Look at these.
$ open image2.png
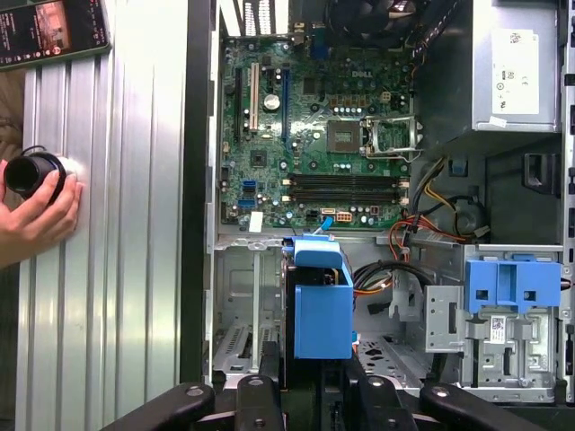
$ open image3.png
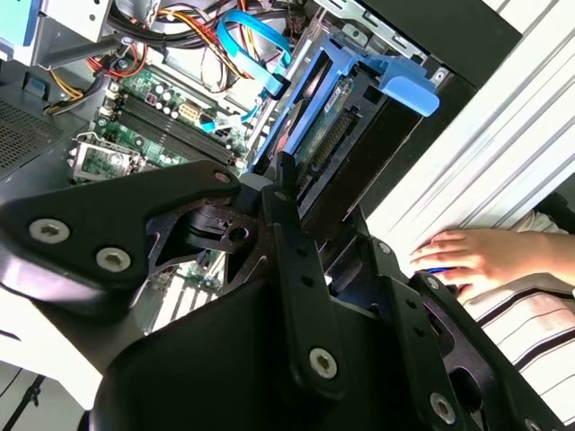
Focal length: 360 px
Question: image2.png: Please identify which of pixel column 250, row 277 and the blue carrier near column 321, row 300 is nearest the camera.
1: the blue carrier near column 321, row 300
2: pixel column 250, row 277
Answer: 1: the blue carrier near column 321, row 300

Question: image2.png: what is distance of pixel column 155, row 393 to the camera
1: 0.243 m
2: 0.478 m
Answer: 2: 0.478 m

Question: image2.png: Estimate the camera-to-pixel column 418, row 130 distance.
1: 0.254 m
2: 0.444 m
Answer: 2: 0.444 m

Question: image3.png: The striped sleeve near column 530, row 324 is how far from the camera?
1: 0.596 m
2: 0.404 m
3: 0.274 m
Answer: 1: 0.596 m

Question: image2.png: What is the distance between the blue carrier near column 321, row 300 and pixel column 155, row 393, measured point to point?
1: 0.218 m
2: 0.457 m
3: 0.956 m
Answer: 2: 0.457 m

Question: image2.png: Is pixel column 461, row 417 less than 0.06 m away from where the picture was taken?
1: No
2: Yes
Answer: 1: No

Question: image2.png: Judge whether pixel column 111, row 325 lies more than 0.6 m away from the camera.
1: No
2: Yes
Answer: 1: No

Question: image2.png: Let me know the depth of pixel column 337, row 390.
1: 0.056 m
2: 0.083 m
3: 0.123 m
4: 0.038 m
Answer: 3: 0.123 m

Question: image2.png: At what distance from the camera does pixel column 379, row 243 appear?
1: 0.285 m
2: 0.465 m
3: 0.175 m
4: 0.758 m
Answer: 2: 0.465 m

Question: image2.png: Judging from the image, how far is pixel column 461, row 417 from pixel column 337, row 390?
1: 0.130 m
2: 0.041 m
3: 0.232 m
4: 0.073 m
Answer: 2: 0.041 m

